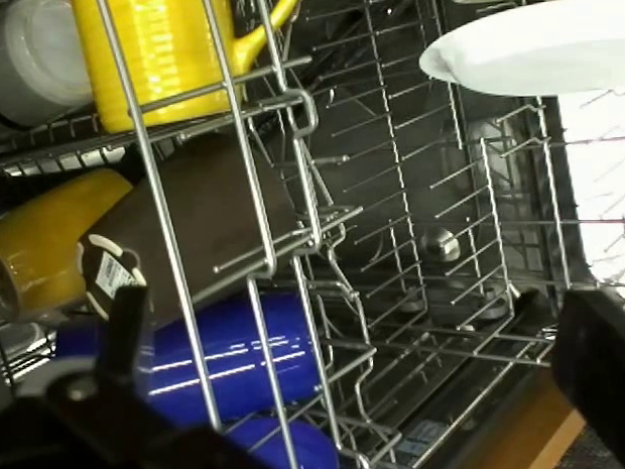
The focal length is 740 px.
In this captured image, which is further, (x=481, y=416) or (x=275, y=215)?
(x=481, y=416)

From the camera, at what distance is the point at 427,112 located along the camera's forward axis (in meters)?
0.805

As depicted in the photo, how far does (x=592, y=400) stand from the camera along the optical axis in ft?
0.504

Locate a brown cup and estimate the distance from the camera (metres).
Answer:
[206, 213], 0.376 metres

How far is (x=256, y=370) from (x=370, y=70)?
1.685 feet

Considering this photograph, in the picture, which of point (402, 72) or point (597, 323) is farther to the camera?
point (402, 72)

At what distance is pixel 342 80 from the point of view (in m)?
0.860

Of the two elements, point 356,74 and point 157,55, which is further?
point 356,74

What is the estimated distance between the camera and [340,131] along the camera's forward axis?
2.860ft

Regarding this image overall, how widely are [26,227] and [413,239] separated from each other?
50.7cm

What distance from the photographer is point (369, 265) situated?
2.992ft

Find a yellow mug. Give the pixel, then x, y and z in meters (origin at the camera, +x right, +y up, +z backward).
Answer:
(151, 23), at (-0.081, 0.106, -0.364)

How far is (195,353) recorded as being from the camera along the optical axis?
1.060 feet

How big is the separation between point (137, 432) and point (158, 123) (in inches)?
11.19

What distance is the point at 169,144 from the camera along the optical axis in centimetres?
47.8

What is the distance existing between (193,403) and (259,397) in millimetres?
37

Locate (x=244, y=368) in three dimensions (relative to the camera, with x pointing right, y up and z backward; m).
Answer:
(-0.037, -0.073, -0.399)

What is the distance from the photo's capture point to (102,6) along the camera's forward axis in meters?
0.305

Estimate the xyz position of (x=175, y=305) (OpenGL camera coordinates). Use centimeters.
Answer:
(-6.9, -3.5, -36.5)
